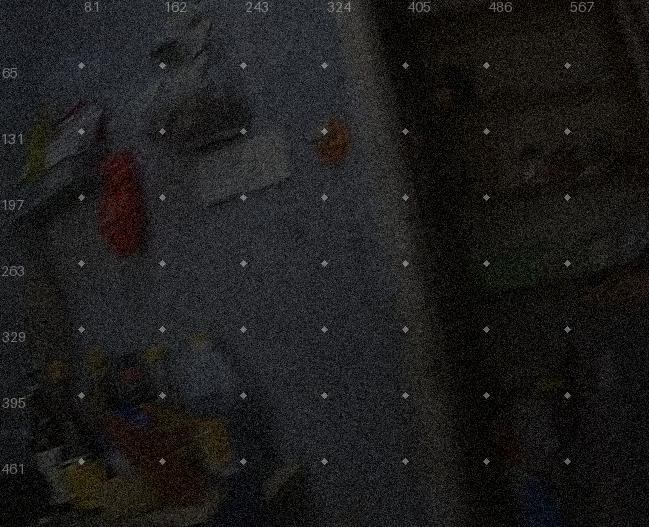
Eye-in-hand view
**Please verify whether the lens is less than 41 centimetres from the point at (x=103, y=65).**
No.

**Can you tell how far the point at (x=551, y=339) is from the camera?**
Around 176.9 centimetres.

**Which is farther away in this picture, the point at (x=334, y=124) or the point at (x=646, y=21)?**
The point at (x=646, y=21).

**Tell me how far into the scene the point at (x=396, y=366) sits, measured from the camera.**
Around 72.0 centimetres.

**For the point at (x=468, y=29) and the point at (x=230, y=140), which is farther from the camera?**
The point at (x=468, y=29).

